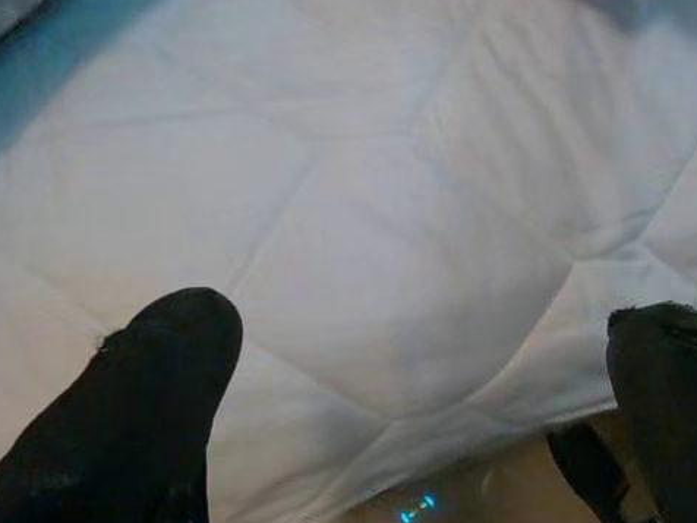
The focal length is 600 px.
### How much distance separates the camera from the spot at pixel (621, 98)?
Approx. 26.6 centimetres

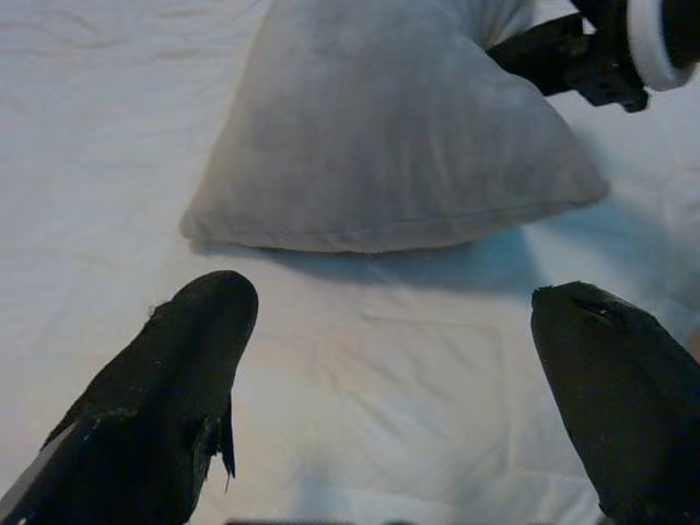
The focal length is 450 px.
### How much distance separates the camera from the spot at pixel (200, 242)?
Approx. 37.8 centimetres

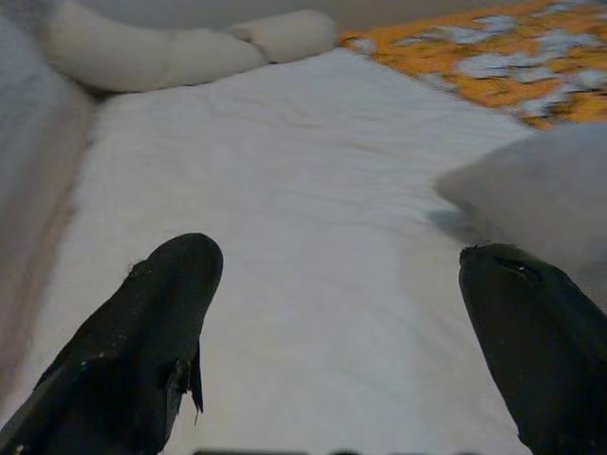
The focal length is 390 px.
### How much distance separates the camera from the spot at pixel (353, 354)?
Approx. 35.8 centimetres

